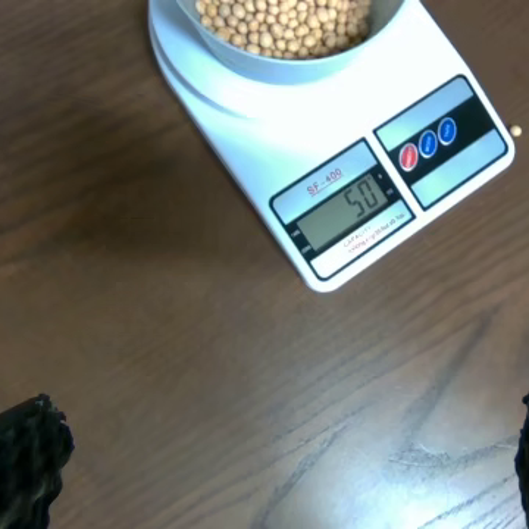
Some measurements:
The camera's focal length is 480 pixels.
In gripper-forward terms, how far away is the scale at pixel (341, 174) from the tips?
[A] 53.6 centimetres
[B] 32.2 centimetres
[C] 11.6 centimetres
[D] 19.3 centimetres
D
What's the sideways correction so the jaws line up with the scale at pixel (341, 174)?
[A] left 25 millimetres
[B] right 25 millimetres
B
